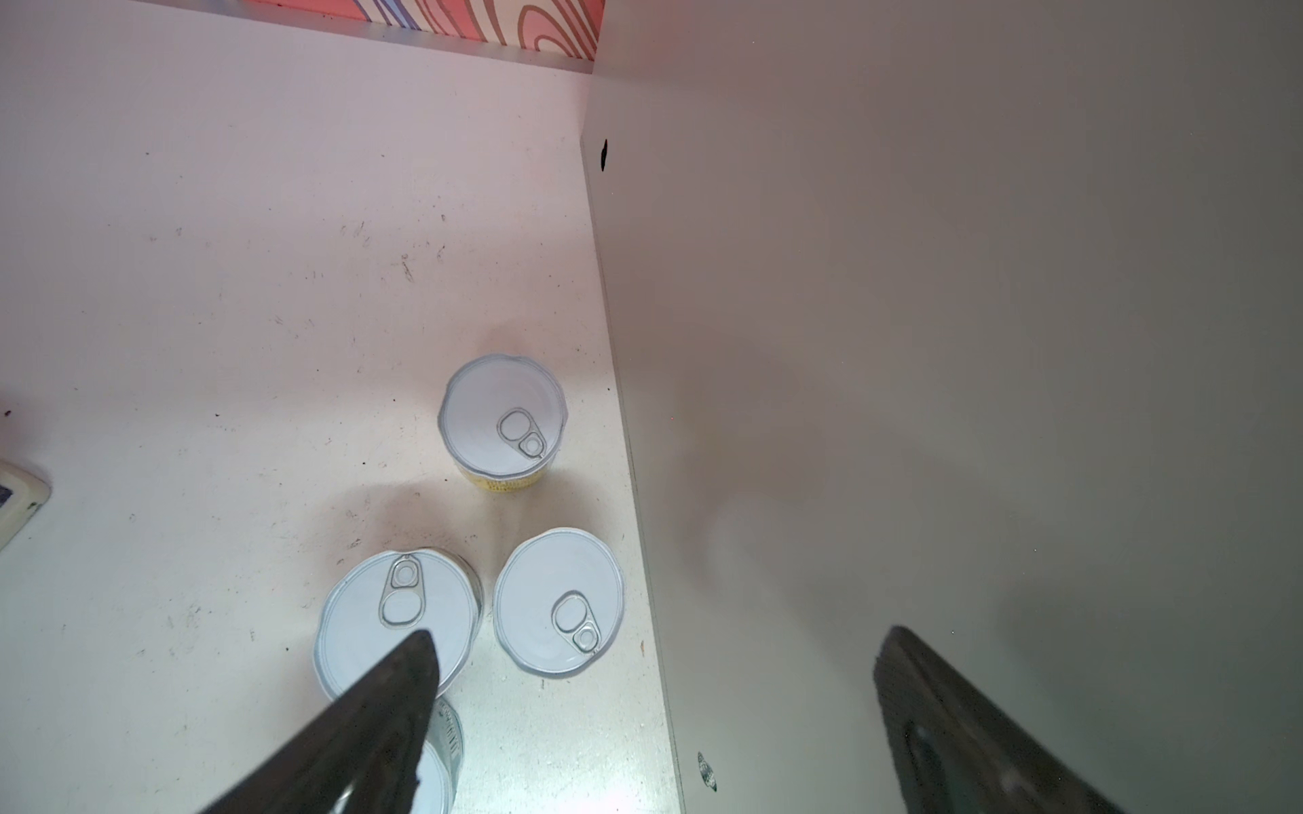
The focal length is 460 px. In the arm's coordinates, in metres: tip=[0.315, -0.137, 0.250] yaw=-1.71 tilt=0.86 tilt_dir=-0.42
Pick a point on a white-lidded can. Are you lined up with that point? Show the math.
White-lidded can: at (409, 591)
Going straight down, the gripper lands at: (554, 610)
Error right in the image ≈ -0.075 m
Error up in the image ≈ 0.011 m
Image right, in the arm's axes = (cos(yaw), sin(yaw)) = (cos(-1.71), sin(-1.71)) = (-0.139, -0.990)
Image up, in the arm's axes = (-sin(yaw), cos(yaw)) = (0.990, -0.139)
Move = error right × image right + error up × image up = -0.075 × (-0.139, -0.990) + 0.011 × (0.990, -0.139) = (0.021, 0.073) m
Goal = tip + move = (0.315, -0.137) + (0.021, 0.073) = (0.336, -0.064) m
Distance to move = √(0.021² + 0.073²) = 0.076 m
Lined up (within 0.02 m)? 0.076 ≥ 0.02, so no
